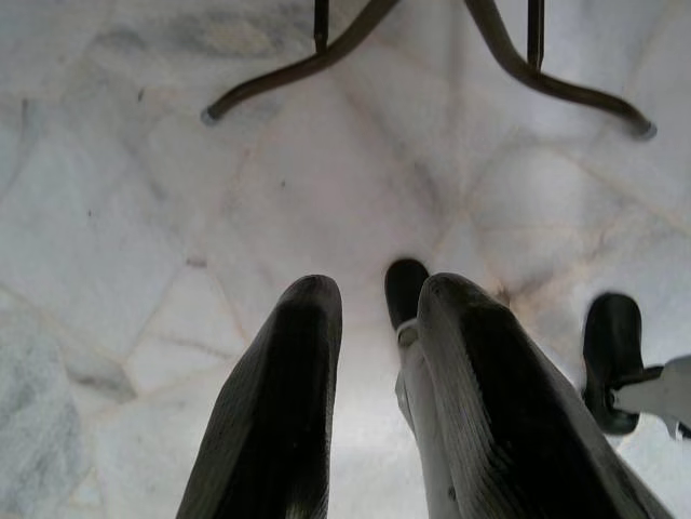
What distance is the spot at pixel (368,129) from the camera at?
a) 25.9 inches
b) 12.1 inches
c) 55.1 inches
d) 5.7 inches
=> a
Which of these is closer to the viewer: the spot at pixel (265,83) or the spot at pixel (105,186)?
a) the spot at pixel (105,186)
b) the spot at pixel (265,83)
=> b
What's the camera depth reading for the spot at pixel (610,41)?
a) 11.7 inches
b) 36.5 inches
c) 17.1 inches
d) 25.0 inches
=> d
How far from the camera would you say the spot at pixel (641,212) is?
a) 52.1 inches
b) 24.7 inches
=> b
